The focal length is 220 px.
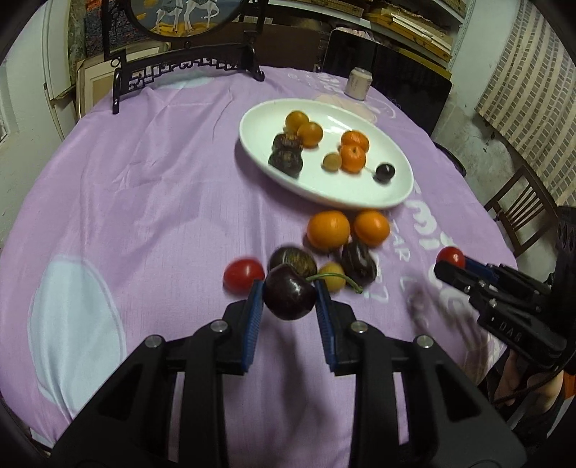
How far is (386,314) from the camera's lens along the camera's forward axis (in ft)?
0.606

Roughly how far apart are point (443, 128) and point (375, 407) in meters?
1.901

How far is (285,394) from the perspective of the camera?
5.03 inches

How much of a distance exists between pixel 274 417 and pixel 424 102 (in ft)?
5.651

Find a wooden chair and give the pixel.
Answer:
(521,212)

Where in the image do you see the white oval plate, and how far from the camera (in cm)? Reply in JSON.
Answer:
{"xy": [360, 194], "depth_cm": 26.6}

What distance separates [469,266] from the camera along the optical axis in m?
0.153

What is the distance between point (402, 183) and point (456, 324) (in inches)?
7.94

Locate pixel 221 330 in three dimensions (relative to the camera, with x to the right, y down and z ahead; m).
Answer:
(-0.024, 0.037, 0.071)

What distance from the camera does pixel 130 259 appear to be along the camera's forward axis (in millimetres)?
160

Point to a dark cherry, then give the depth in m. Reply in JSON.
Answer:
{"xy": [288, 296], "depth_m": 0.107}

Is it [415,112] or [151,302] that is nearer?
[151,302]

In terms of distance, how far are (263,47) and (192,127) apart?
39.70 inches

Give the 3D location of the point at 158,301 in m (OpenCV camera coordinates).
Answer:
(-0.104, 0.058, 0.149)

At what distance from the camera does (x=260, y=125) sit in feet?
0.973

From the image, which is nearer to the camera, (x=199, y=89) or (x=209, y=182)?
(x=209, y=182)

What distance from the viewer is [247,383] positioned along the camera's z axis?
0.128 meters

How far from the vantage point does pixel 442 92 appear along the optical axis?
41.38 inches

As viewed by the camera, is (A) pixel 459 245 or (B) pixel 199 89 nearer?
(A) pixel 459 245

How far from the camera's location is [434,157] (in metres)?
0.399
